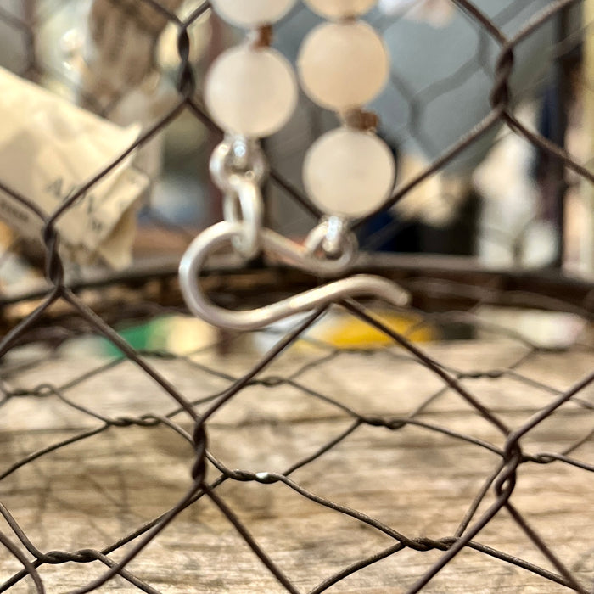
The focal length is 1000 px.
Q: What's the length of the vector from the silver s-hook at column 284, row 305 to the white round bead at column 349, row 172? Roughly is fine.
A: about 2 centimeters
Q: What's the white round bead at column 349, row 172's width? Roughly is fine.
A: about 1 centimeter
Q: What's the depth of the white round bead at column 349, row 172 in this frame? Roughly is fine.
A: about 11 centimeters
Q: The silver s-hook length? Roughly is fine.
A: about 2 centimeters
